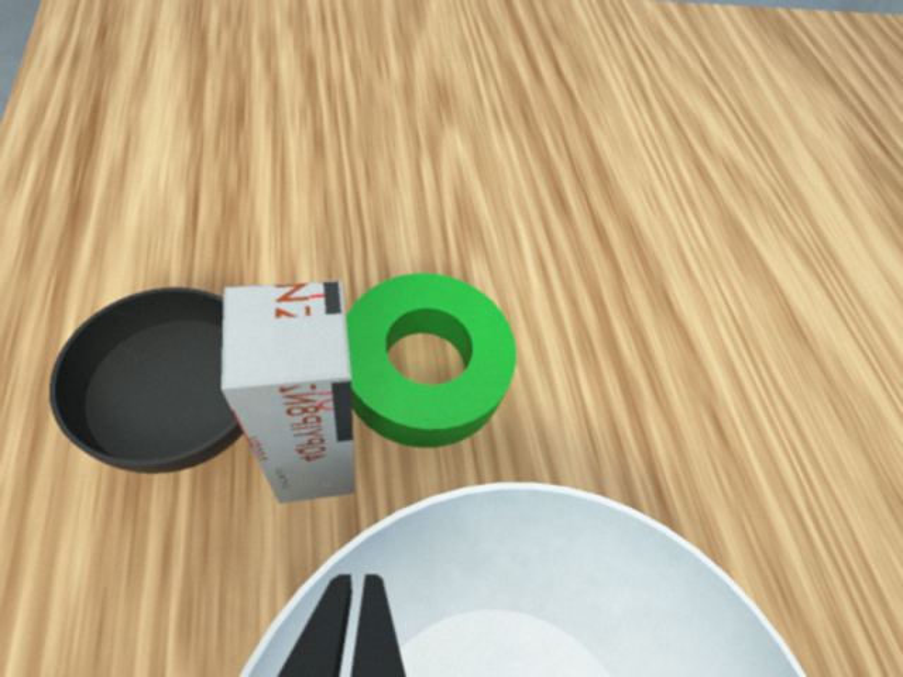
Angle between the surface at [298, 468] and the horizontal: 90°
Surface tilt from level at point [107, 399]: 0°
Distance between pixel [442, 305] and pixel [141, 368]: 0.110 m
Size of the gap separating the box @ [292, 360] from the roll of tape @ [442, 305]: 0.005 m
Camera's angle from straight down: 31°
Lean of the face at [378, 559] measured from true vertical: 21°
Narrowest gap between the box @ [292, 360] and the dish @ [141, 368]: 0.006 m
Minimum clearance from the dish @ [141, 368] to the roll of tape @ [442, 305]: 0.025 m
